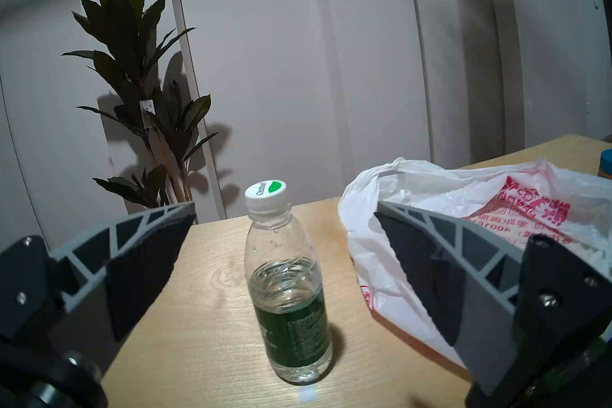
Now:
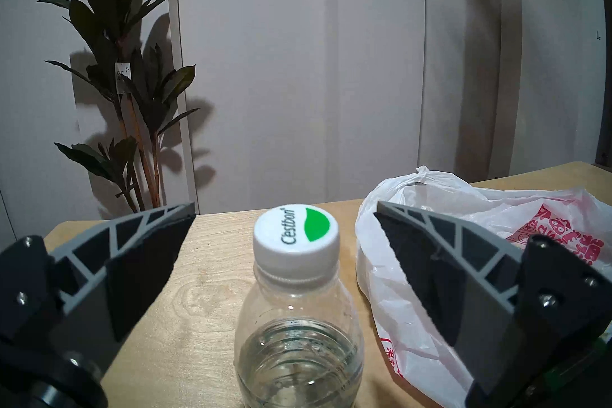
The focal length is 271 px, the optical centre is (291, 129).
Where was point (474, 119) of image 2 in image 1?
[483, 107]
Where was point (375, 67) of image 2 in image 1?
[375, 72]
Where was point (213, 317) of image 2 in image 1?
[241, 286]
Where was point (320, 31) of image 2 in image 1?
[319, 47]
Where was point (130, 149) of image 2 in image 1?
[161, 177]
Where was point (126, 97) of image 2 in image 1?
[153, 131]
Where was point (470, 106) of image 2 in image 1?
[476, 95]
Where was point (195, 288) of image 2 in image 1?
[227, 269]
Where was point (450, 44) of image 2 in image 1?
[447, 39]
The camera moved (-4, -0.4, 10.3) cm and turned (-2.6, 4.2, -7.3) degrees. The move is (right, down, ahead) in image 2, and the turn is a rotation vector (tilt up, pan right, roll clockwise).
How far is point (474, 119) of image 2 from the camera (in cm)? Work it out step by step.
Same point in image 1: (483, 107)
Lens distortion: too large to triangulate
Estimated depth ≈ 182.3 cm
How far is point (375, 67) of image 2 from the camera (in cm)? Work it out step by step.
Same point in image 1: (375, 72)
Lens distortion: small
With the camera's turn undone = (375, 72) rotated by (2.6, -4.2, 7.3) degrees = (362, 70)
Shift in x = 362 - 375 = -13 px
Pixels from centre = 362 - 291 = 71 px
Depth = (focal length × move right - pixels from centre × move ahead) / shift = (271 × (-4) - 71 × 10.3) / (-13) = (-1084 - 731.3) / (-13) = -1815.3 / (-13) = 139.6 cm
